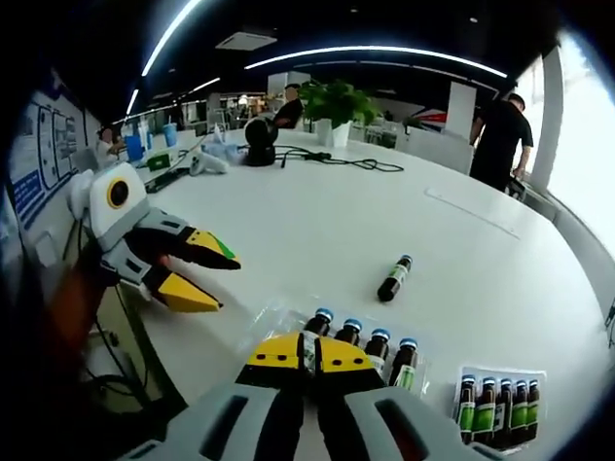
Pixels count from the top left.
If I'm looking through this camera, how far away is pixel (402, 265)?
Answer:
8.0 inches
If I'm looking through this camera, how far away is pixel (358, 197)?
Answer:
15.3 inches
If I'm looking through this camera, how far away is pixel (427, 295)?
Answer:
7.4 inches
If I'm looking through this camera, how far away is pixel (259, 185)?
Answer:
16.6 inches
